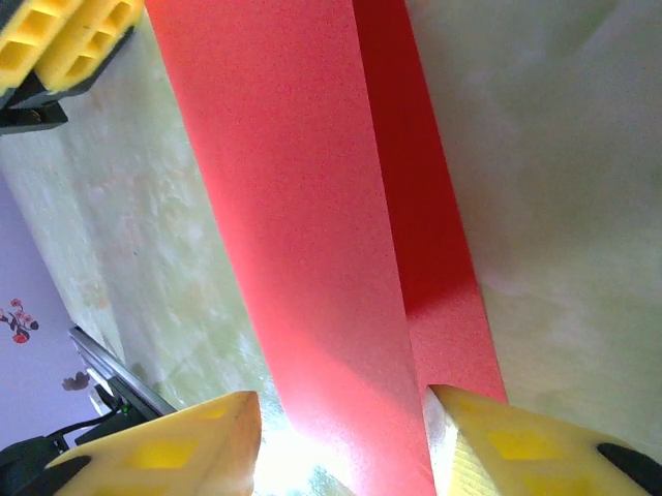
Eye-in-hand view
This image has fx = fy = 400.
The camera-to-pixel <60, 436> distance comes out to 0.403 m.
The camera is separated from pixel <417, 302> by 0.099 m.
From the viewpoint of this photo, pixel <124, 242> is 0.264 m away.
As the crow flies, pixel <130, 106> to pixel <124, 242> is 0.112 m.
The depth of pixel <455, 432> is 0.070 m.
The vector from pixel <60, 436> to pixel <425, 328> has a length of 0.459 m.
